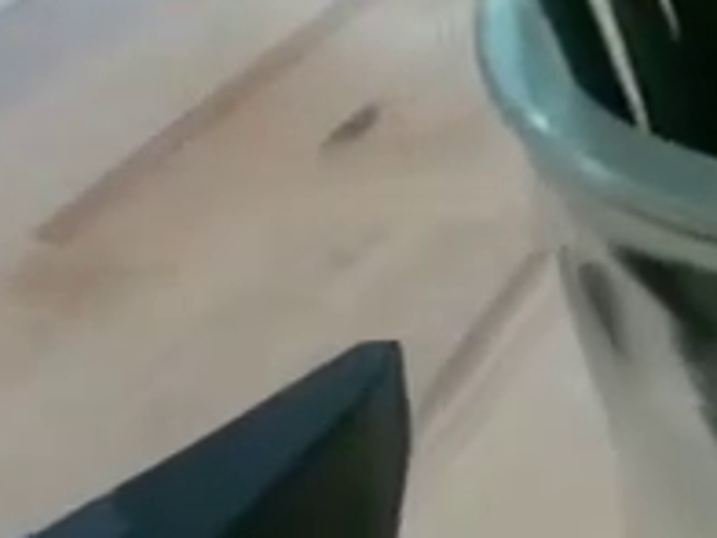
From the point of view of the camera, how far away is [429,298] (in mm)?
281

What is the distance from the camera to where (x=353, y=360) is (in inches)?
4.14

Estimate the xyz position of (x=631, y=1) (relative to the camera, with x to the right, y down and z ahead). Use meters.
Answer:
(0.016, -0.016, 0.067)

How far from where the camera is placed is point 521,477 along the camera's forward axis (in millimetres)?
235

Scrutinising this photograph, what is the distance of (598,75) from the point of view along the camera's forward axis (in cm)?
7.2

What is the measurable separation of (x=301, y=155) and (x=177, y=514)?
25.9 centimetres

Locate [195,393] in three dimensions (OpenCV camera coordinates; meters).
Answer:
(-0.032, 0.026, 0.267)

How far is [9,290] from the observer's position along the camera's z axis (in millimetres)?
302

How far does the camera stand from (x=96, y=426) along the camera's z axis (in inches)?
10.39

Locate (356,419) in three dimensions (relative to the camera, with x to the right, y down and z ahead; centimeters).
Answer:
(0.0, 1.1, 9.2)

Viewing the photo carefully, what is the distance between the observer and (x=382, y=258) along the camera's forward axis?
29.4cm

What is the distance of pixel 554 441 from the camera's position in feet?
0.792

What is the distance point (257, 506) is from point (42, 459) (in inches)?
7.53

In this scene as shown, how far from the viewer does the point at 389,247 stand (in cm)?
29.7
